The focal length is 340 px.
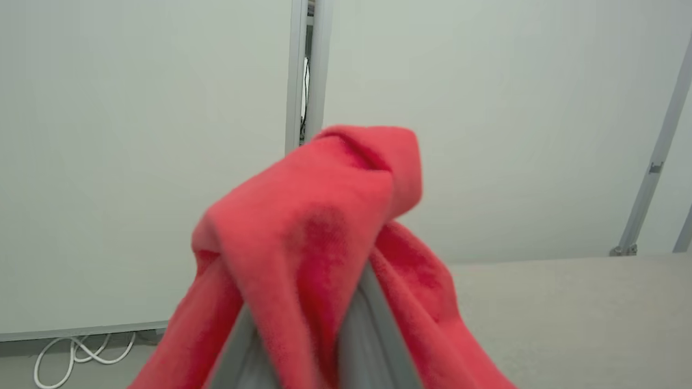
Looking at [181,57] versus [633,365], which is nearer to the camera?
[633,365]

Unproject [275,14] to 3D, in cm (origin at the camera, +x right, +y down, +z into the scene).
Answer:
(-13.1, -33.1, 60.2)

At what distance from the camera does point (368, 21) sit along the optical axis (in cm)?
65.4

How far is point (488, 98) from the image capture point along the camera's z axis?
795 mm

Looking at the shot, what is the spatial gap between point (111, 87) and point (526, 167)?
3.146 ft

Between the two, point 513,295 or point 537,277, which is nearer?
point 513,295

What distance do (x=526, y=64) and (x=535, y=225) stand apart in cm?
45.3

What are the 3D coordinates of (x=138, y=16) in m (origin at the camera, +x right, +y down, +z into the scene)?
(-0.354, -0.306, 0.533)

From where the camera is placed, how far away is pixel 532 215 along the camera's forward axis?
0.970 metres

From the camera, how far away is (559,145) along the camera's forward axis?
0.909 m

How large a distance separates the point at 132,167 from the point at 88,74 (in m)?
0.177

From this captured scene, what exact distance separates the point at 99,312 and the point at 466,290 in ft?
2.427

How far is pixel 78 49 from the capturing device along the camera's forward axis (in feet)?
1.705

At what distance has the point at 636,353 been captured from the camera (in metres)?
0.382

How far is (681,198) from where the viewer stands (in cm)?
105.2

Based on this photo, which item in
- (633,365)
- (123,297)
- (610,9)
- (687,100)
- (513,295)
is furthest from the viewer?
(687,100)

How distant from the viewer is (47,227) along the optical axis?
0.590 metres
